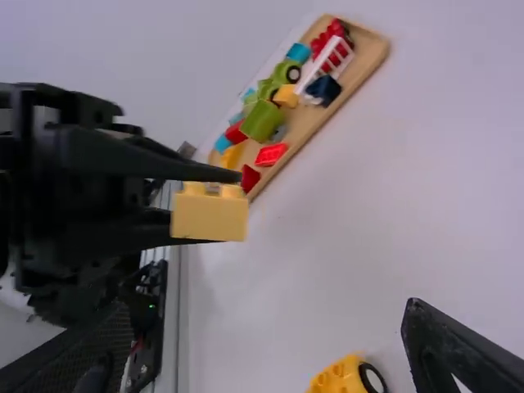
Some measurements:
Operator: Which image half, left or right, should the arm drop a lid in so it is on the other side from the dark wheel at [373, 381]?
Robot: left
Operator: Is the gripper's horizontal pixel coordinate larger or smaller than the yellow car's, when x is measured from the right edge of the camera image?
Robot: larger
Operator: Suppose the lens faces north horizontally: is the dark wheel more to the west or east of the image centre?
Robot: east
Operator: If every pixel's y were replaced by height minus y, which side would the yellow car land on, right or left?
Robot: right
